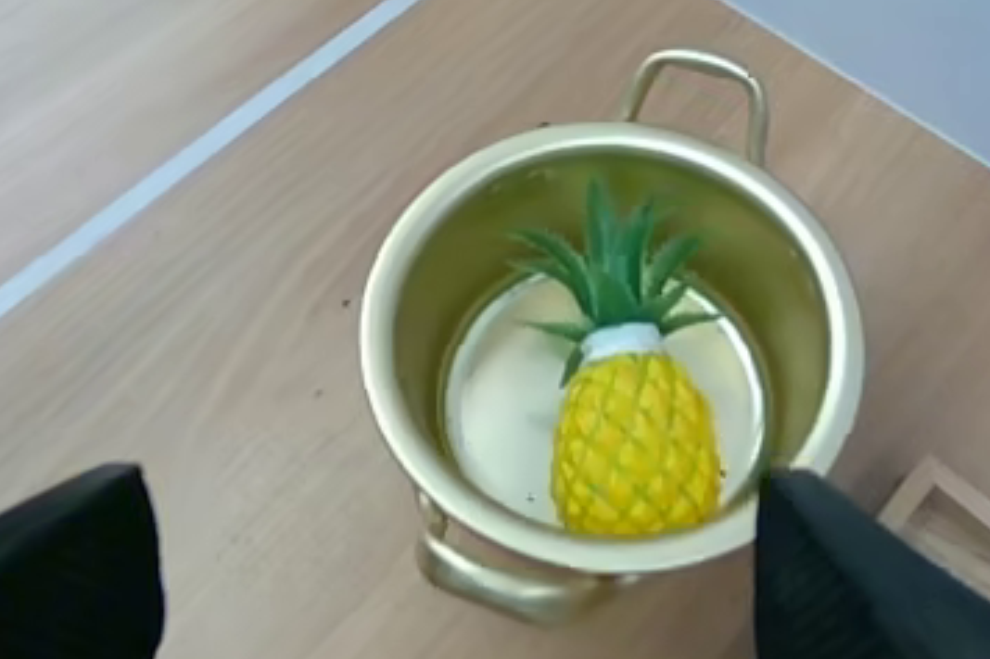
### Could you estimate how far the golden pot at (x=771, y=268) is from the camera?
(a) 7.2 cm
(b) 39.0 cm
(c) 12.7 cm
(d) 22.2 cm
b

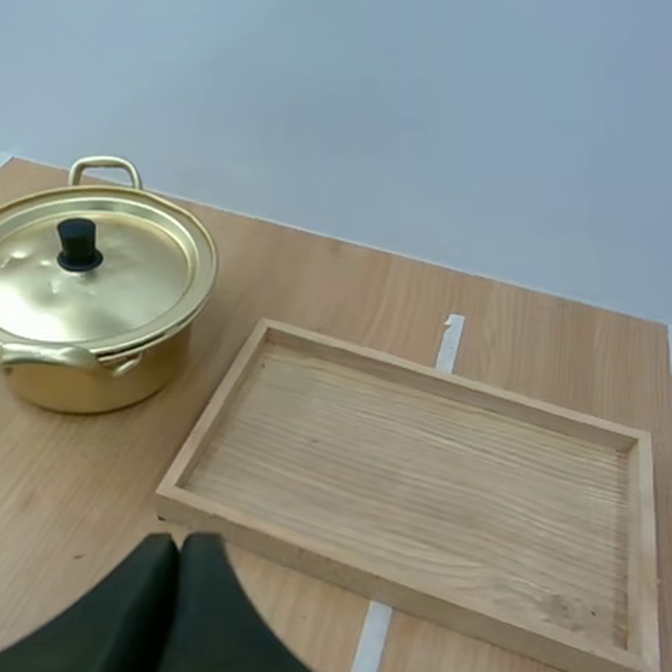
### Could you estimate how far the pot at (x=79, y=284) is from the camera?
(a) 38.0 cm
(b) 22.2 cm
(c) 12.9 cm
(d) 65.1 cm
a

